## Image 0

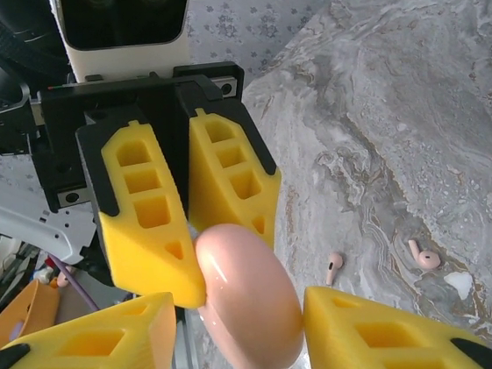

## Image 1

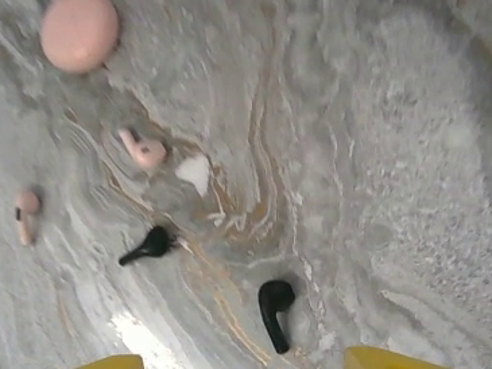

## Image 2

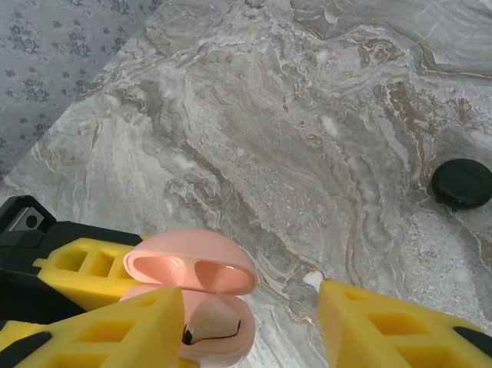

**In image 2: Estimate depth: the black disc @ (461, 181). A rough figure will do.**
11 inches

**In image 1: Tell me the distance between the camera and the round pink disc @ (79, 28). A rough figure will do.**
11 inches

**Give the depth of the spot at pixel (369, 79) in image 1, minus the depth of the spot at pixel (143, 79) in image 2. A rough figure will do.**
-10 inches

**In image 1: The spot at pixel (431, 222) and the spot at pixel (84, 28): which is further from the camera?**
the spot at pixel (84, 28)

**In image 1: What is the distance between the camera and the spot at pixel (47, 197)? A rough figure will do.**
12 inches

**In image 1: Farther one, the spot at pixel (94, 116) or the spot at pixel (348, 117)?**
the spot at pixel (94, 116)

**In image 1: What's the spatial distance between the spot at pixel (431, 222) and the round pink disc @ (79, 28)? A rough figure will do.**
8 inches

